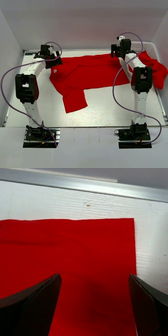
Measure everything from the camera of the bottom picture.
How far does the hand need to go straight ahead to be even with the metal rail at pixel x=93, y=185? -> 16.7 cm.
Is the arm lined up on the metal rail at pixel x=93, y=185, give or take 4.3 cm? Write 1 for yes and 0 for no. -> 1
